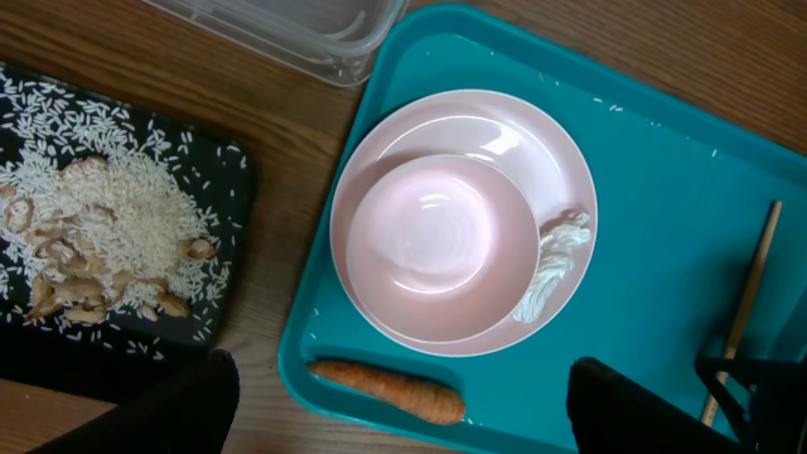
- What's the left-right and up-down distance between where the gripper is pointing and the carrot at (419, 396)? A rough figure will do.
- Go 1 centimeter to the right and 17 centimeters down.
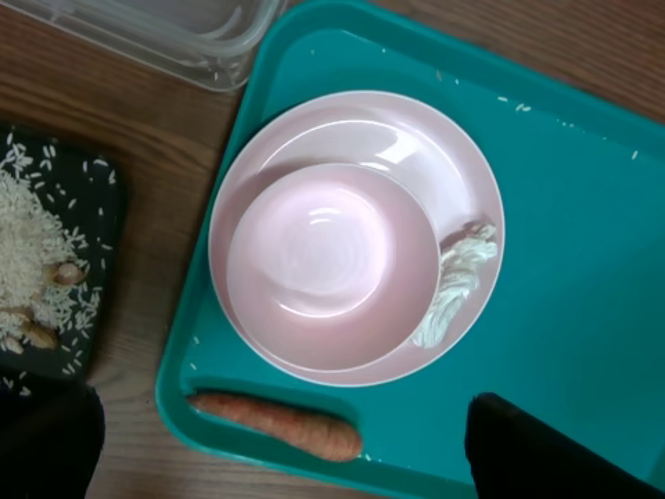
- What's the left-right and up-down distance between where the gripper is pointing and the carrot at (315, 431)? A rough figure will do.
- Go 2 centimeters to the right and 17 centimeters down.
